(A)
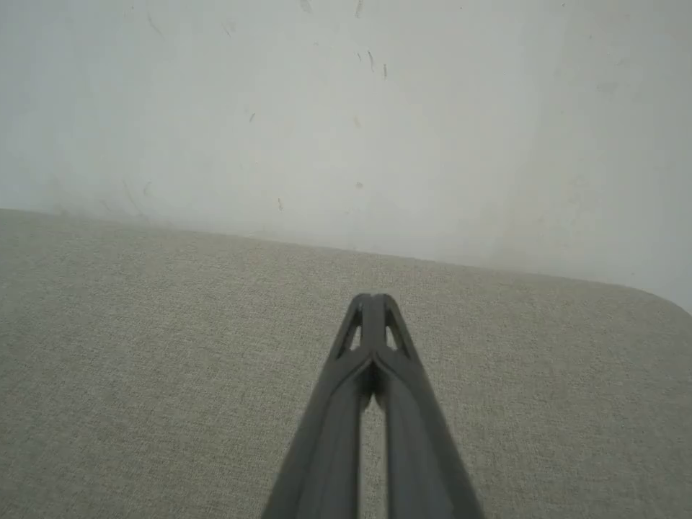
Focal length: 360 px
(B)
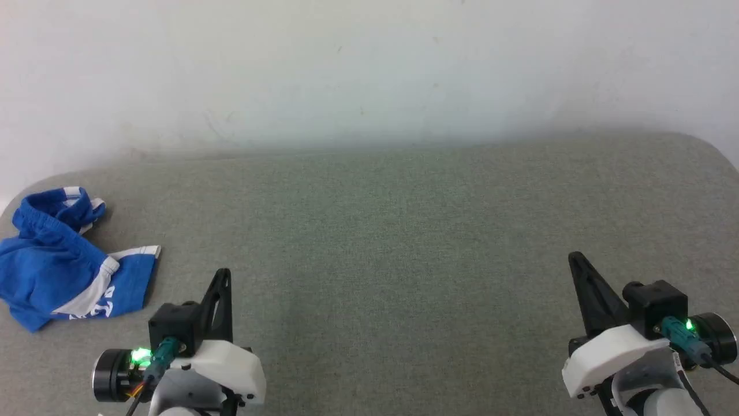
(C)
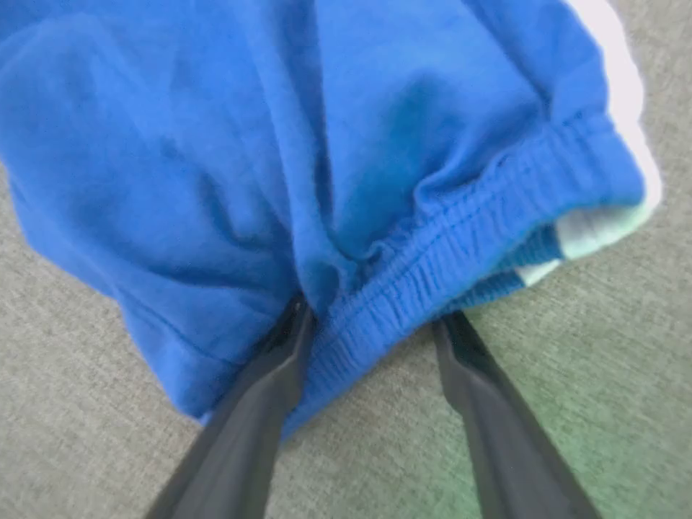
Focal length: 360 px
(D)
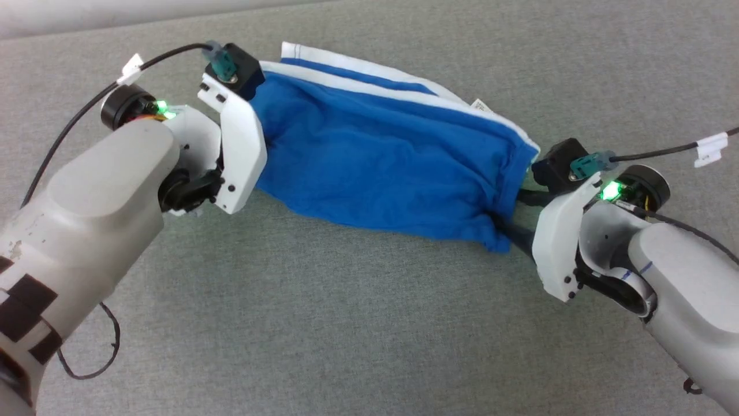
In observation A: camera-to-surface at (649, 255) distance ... 491 mm
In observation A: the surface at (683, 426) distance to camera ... 244 mm
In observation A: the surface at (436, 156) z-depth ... 480 mm
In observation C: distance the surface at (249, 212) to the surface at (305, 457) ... 65 mm
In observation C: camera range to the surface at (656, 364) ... 80 mm
